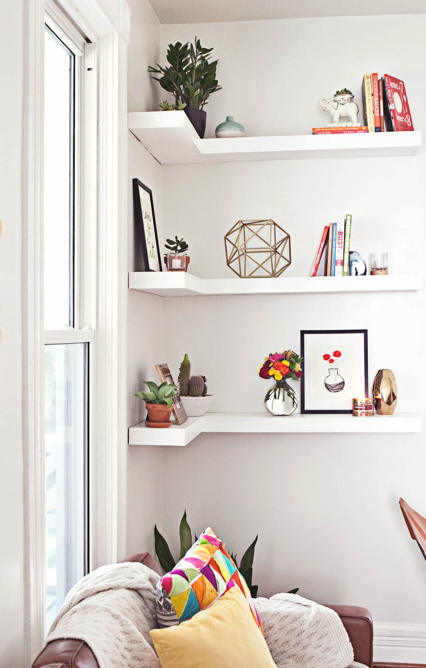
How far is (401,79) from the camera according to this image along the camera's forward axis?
297 centimetres

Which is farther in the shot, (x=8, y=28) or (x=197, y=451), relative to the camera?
(x=197, y=451)

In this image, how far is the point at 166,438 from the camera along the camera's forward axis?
7.84 feet

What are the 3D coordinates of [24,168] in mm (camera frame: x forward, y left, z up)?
(1511, 432, 378)

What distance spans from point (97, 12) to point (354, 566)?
8.09ft

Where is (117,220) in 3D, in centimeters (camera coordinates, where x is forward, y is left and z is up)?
(227, 33, 39)

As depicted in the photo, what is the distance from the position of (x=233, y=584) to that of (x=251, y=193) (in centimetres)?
177

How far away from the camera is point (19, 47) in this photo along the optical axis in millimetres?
1494

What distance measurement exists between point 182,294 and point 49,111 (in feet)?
3.66

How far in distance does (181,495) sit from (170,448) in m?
0.22

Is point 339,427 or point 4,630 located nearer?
point 4,630

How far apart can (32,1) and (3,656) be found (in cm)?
147

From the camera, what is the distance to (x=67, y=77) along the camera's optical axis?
2.14 meters

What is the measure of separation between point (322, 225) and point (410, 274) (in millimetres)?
453

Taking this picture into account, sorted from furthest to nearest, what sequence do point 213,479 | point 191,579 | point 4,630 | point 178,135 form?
point 213,479
point 178,135
point 191,579
point 4,630

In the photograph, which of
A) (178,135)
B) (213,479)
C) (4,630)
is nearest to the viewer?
(4,630)

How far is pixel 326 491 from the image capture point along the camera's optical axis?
3.01m

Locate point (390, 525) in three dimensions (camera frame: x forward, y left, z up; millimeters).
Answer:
(2974, -801, -863)

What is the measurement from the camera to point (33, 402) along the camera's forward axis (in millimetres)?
1537

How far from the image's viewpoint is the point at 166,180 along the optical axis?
3.09 meters

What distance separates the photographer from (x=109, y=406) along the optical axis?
2.23 metres

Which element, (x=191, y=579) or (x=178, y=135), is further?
(x=178, y=135)

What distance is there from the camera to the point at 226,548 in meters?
3.07
